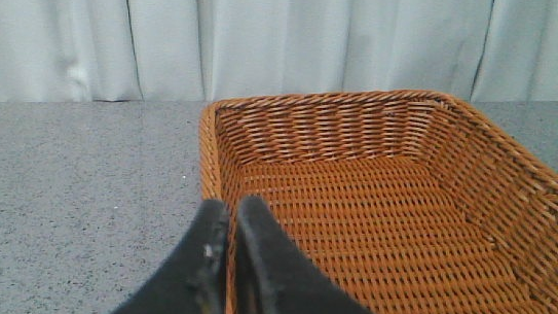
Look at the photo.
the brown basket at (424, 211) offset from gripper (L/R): Right 16 cm.
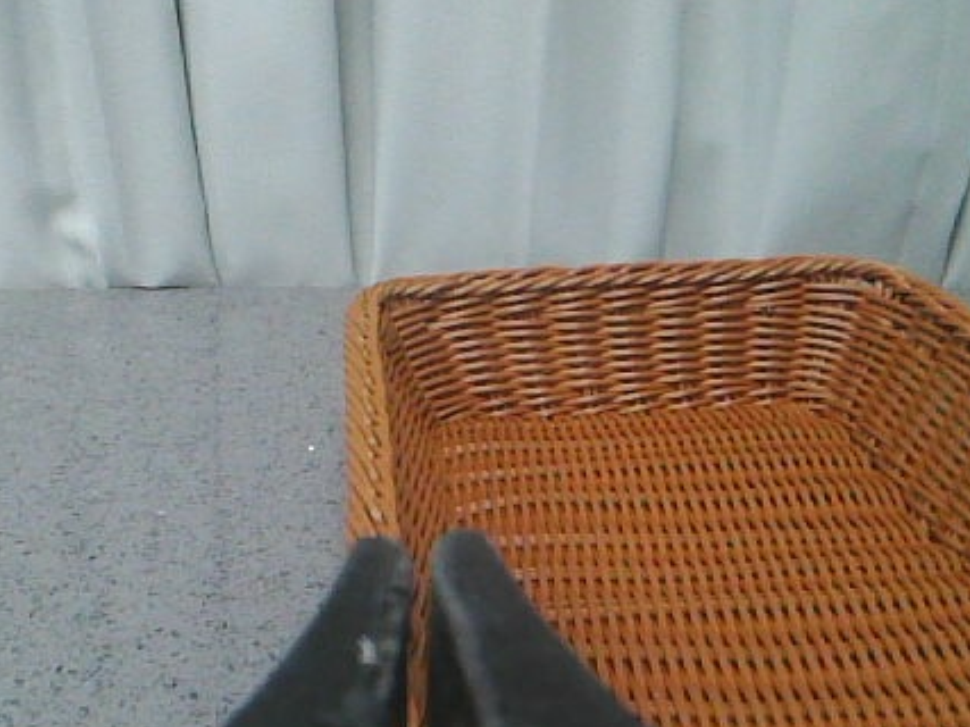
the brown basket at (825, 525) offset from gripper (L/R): Right 15 cm.
